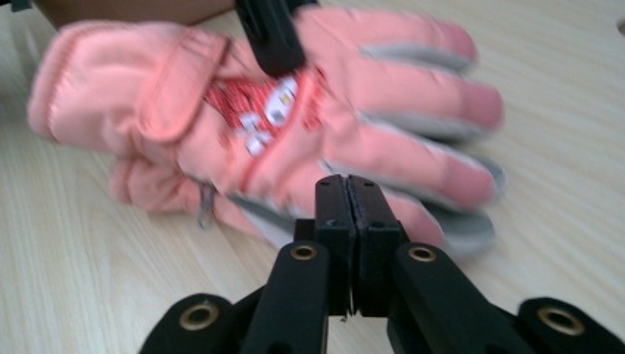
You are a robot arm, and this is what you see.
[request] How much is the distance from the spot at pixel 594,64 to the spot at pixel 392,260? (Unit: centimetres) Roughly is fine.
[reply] About 31 centimetres.
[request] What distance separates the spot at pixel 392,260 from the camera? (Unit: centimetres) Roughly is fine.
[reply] About 7 centimetres.
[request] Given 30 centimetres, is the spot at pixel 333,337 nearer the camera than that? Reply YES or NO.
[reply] YES.
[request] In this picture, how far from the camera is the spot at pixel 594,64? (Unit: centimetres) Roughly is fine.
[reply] About 26 centimetres.
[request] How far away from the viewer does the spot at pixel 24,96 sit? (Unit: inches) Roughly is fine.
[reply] About 11 inches.
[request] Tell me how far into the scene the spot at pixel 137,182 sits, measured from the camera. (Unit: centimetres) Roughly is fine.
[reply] About 18 centimetres.
